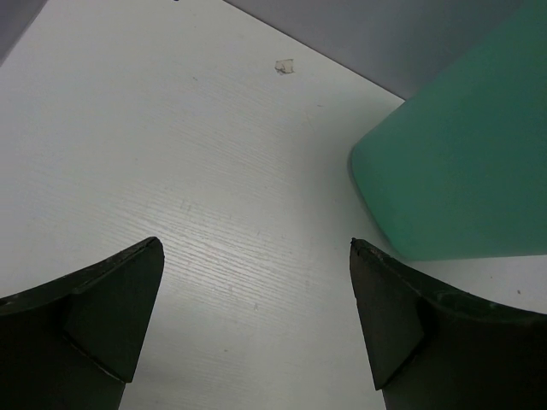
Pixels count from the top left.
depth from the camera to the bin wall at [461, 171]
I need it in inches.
11.2 inches.
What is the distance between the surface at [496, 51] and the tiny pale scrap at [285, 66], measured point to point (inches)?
10.0 inches.
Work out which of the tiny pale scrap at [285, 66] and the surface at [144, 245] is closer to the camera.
The surface at [144, 245].
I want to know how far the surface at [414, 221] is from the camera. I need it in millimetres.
357 millimetres.
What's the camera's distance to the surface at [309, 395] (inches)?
13.7 inches.
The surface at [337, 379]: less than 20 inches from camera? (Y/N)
Y.
